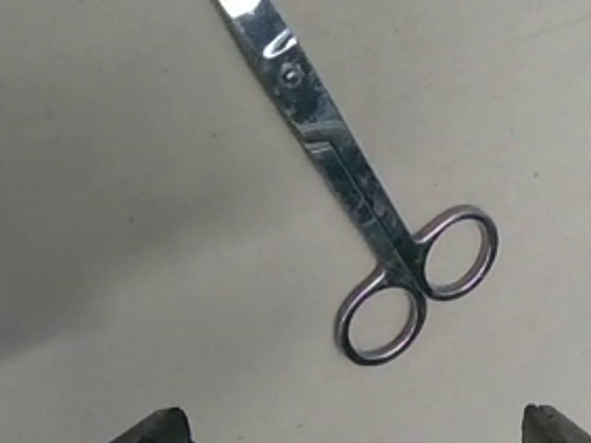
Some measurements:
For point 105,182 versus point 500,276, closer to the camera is point 105,182.
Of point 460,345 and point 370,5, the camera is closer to point 370,5.
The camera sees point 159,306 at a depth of 17.9 cm.
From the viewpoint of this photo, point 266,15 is 16.0 cm away.
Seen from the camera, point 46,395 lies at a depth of 17.6 cm.
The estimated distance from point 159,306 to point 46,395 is 3.0 cm.
